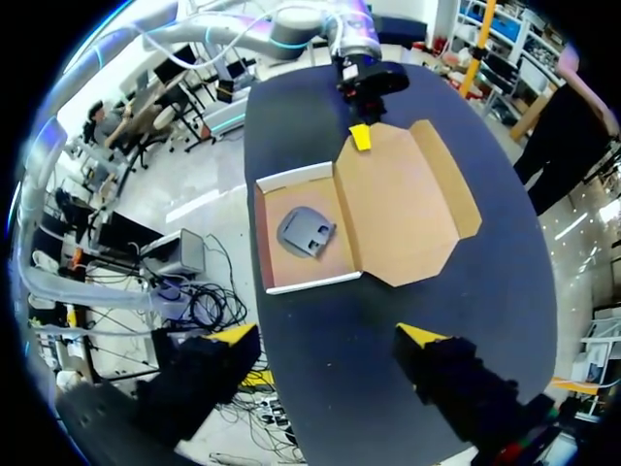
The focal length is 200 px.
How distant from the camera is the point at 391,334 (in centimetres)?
29.4

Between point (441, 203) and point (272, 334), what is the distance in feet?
1.115

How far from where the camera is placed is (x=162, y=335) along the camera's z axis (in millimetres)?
711

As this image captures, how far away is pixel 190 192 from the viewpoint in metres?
1.388

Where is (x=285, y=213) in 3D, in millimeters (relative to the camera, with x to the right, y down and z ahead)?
(-70, -65, 363)

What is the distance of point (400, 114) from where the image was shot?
411mm

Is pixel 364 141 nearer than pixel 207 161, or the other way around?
pixel 364 141

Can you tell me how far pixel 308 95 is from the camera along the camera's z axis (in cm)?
45.8

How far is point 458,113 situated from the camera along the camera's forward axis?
0.408 metres

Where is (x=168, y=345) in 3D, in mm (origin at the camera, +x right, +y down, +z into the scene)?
(-778, 481, 705)

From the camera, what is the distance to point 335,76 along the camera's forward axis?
480mm

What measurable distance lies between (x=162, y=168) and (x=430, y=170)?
2.440 metres

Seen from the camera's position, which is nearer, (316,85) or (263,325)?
(263,325)

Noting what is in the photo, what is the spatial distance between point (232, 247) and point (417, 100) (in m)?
1.111

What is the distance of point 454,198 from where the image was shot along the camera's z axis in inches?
9.90

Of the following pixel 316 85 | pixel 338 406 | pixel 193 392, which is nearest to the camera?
pixel 193 392

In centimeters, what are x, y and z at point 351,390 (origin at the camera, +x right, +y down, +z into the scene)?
(4.5, 23.6, 27.6)

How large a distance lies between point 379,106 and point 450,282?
0.330 m

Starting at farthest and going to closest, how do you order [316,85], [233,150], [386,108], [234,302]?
1. [233,150]
2. [234,302]
3. [316,85]
4. [386,108]

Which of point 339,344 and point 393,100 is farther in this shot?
point 393,100

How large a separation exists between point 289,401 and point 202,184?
1649 mm

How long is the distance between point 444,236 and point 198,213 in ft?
5.157

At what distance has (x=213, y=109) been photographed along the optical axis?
3.931 ft
